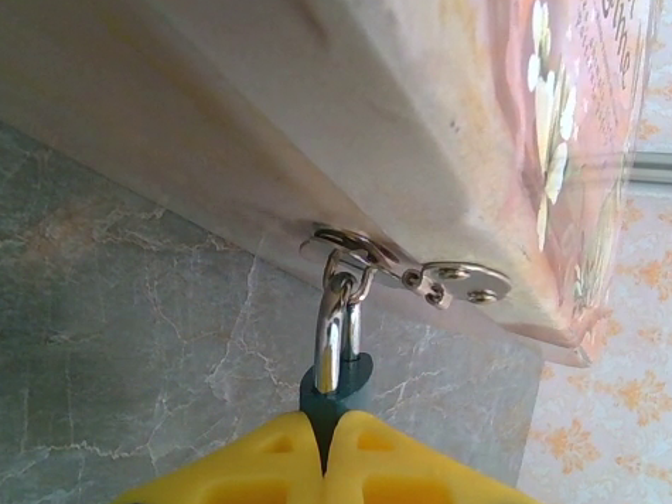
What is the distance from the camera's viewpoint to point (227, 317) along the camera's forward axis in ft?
0.515

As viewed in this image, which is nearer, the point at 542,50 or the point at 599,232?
the point at 542,50

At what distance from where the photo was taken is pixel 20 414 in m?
0.109

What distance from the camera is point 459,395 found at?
13.84 inches

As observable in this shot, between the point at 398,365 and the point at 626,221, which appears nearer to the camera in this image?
the point at 398,365

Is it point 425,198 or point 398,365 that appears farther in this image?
point 398,365

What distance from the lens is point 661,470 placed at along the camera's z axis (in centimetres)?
58.2

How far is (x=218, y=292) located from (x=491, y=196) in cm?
10.0

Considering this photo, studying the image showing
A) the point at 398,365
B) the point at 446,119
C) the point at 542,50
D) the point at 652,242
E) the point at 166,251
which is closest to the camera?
the point at 446,119

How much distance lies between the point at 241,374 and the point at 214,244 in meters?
0.043

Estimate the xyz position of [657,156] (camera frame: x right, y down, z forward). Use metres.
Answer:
(0.383, -0.114, 0.670)

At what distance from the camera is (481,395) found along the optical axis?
397mm

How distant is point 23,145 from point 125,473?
0.081 metres

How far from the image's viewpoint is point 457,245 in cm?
7.8

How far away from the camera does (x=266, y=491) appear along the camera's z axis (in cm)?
7.1

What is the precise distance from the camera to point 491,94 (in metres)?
0.062

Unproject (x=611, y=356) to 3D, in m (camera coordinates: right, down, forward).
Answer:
(0.312, 0.118, 0.641)

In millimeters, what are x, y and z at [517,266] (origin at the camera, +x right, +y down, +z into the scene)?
(27, 2, 86)

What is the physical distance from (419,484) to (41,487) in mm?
87

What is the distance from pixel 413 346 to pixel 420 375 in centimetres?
2.3

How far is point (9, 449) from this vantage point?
0.108m

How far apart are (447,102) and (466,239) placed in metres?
0.027

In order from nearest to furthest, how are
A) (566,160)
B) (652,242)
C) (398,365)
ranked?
(566,160) → (398,365) → (652,242)
